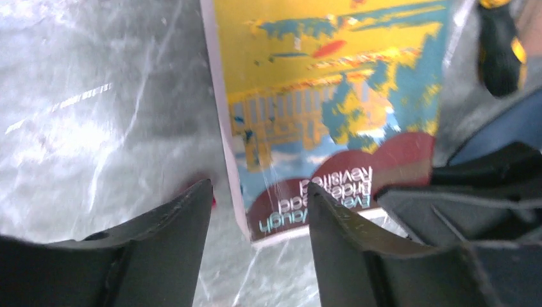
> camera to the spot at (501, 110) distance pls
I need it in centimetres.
About 30.9 cm
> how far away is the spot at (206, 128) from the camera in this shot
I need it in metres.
About 0.171 m
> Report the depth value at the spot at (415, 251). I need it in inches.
About 2.4 in
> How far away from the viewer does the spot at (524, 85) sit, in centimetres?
About 30.1 cm
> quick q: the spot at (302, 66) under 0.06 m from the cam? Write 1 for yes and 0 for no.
0
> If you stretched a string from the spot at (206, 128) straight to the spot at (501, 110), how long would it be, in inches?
About 13.1 in
